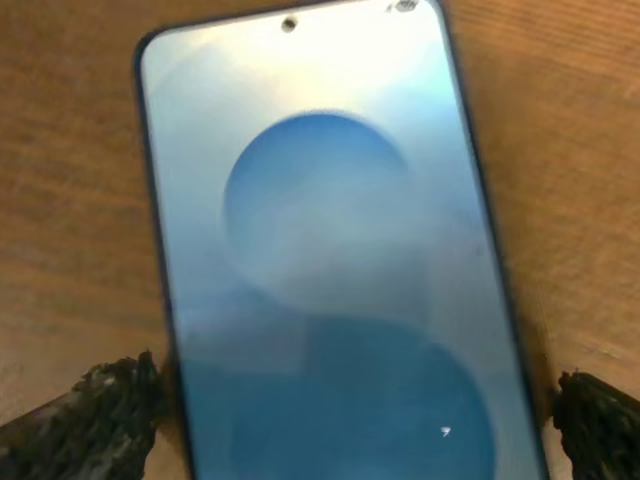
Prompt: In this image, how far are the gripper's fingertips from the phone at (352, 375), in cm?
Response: 0.5 cm

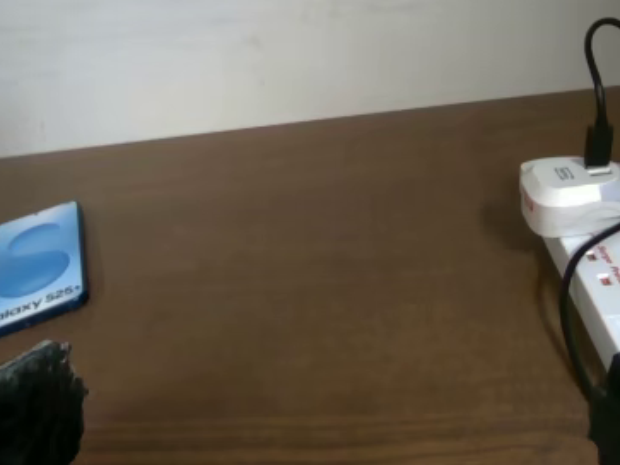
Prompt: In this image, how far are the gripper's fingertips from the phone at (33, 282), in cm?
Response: 39.3 cm

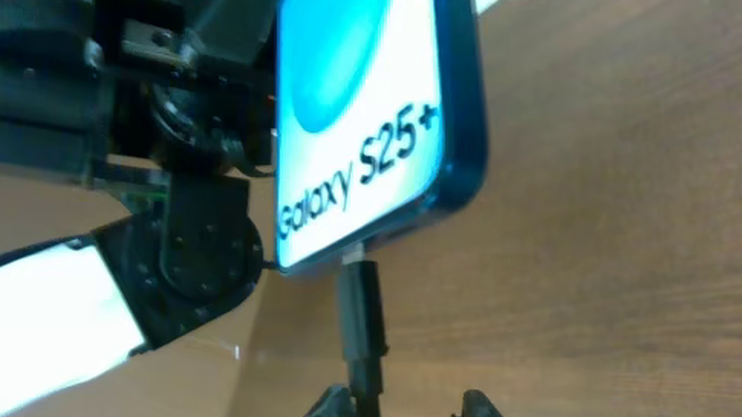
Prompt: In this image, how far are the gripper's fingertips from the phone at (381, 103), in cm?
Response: 5.8 cm

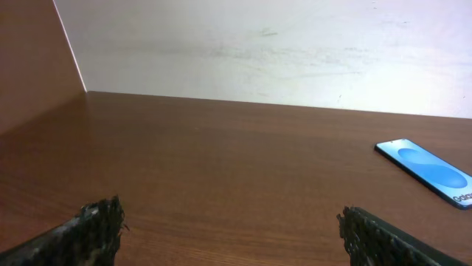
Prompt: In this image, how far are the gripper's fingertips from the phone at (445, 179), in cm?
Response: 41.2 cm

